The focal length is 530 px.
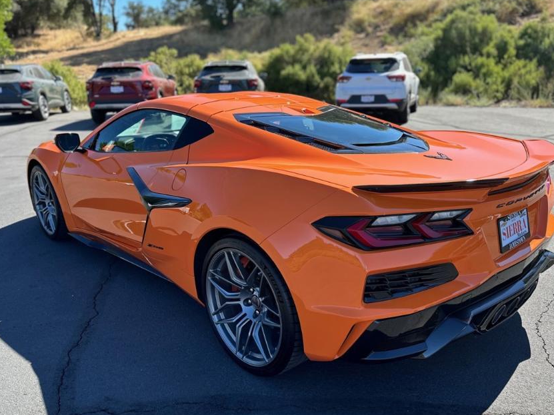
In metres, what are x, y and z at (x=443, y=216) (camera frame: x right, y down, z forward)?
(0.78, 0.04, 2.47)

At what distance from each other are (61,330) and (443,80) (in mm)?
18209

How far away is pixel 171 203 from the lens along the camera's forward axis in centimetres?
341

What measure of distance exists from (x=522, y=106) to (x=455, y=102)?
2.15 m

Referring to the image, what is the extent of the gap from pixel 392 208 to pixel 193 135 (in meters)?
1.63

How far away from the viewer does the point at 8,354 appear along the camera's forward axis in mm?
3359

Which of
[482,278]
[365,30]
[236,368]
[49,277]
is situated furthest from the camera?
[365,30]

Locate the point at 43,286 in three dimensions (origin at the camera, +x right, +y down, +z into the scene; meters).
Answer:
(-1.89, 0.64, 4.35)

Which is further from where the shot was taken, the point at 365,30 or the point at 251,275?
the point at 365,30

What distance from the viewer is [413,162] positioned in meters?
2.88

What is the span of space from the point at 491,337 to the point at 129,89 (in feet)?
40.4

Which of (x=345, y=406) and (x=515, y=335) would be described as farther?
(x=515, y=335)

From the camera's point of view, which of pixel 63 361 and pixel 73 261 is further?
pixel 73 261

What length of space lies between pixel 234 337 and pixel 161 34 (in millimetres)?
44802

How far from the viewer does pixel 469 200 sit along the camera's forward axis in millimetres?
2491

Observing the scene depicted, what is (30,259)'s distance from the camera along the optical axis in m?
4.92

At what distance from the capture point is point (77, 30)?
166ft

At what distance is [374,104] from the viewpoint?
495 inches

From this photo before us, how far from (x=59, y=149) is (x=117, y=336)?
2.31 meters

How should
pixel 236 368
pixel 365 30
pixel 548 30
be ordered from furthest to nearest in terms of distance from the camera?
pixel 365 30, pixel 548 30, pixel 236 368

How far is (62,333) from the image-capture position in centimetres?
360

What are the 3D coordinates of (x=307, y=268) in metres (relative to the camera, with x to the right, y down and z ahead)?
(0.14, 0.29, 2.53)

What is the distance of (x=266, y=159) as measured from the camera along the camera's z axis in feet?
10.0
